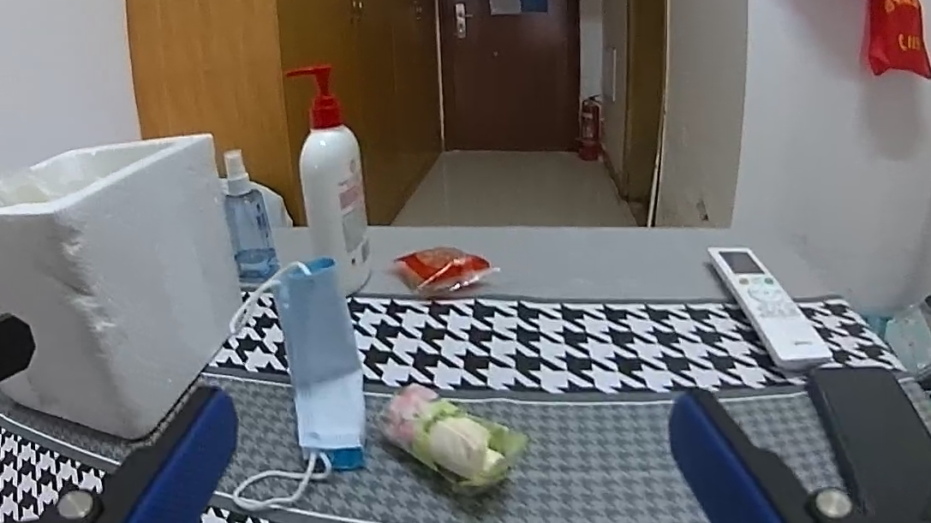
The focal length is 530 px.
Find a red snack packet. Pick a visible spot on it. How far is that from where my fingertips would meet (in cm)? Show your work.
Where the fingertips would meet: pixel (456, 386), depth ≈ 12.9 cm
Red snack packet: pixel (439, 270), depth ≈ 44.2 cm
Forward = object depth - fingertip depth = 44.2 - 12.9 = 31.3 cm
Right of the fingertips ≈ -1.2 cm
Down from the fingertips ≈ -1.2 cm
Distance = sqrt(forward^2 + right^2 + down^2) = sqrt(31.3^2 + (-1.2)^2 + (-1.2)^2) = 31.3 cm
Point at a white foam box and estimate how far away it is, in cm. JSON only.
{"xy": [106, 247], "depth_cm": 25.3}
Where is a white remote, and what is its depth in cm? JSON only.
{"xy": [786, 332], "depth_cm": 32.8}
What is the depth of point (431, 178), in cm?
337.5
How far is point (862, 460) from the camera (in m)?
0.21
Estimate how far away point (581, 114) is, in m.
3.63
